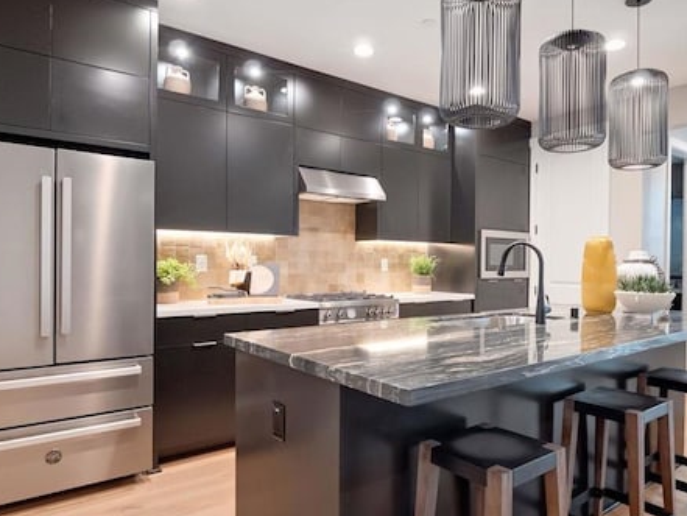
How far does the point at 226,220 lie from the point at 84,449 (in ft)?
5.23

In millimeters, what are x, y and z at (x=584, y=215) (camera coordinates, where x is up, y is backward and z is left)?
(403, -4821, -2312)

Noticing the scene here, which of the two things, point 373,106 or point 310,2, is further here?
point 373,106

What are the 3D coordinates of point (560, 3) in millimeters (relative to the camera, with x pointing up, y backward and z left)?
(1436, -2904, -1229)

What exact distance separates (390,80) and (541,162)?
1.99m

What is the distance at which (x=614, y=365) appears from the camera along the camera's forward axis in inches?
93.3

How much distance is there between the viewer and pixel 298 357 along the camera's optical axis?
4.96 ft

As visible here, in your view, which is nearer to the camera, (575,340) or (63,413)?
(575,340)

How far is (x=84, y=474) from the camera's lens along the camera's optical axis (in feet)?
9.29

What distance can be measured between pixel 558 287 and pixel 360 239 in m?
2.08

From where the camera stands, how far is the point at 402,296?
450 cm

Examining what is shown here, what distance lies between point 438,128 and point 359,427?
4038mm

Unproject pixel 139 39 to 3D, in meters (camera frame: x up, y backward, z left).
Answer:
(1.21, -3.10, 1.11)

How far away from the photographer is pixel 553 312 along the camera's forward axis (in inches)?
125

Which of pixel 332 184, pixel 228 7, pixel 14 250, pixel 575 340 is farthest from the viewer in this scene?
pixel 332 184

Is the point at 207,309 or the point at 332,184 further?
the point at 332,184

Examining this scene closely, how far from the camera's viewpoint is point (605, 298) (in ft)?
9.02

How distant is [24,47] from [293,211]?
181 centimetres

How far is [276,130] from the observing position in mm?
3925

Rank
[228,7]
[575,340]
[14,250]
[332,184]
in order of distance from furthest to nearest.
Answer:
[332,184], [228,7], [14,250], [575,340]

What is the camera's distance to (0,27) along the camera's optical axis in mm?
2739

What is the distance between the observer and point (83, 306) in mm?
2829

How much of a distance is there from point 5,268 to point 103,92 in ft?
3.39
